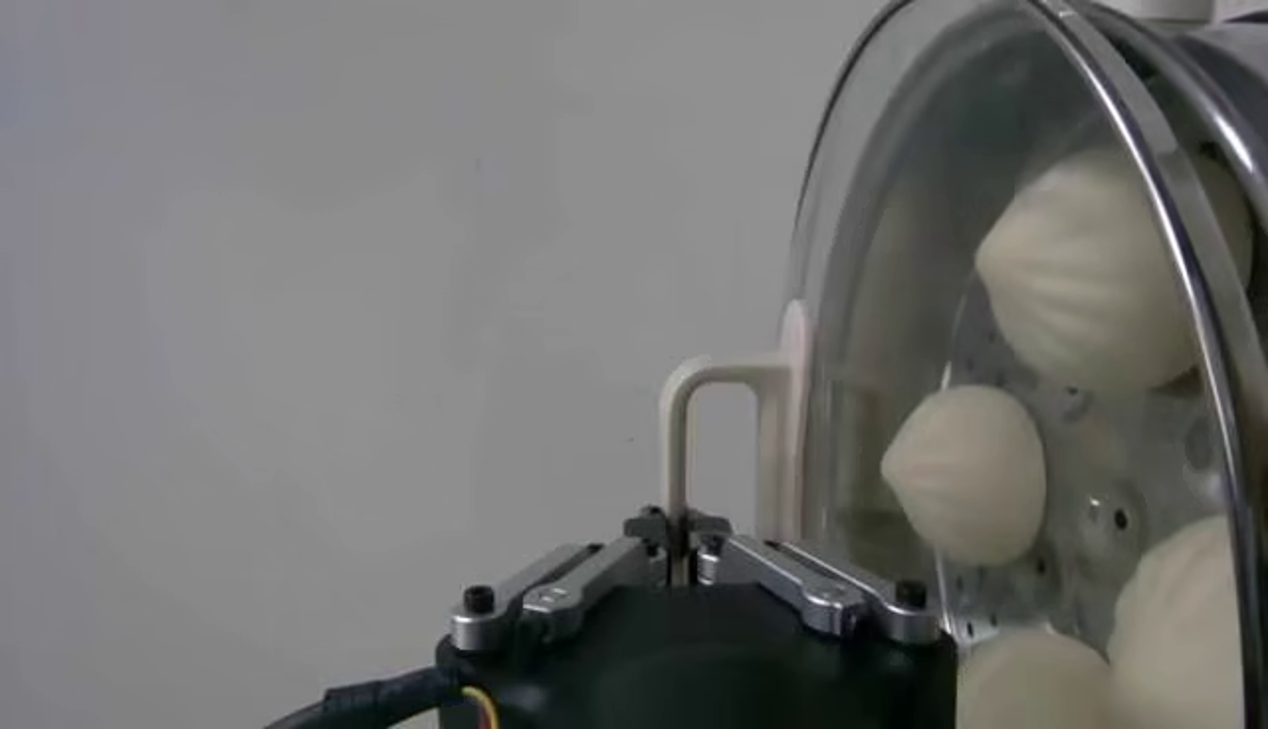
### teleop here, will the steamed baozi located at <961, 464> fit between the pads at 10 centimeters open?
Yes.

### Range to the steamed baozi located at <961, 464>? No need to be exact. Answer in a sentence.
The depth is 27 centimeters.

